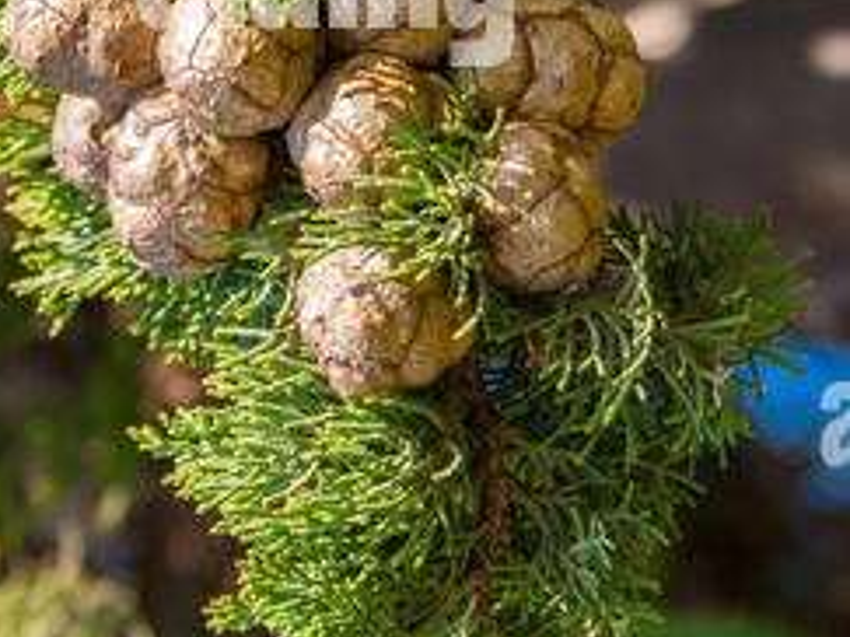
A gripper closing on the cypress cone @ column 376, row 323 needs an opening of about 3.0 cm.
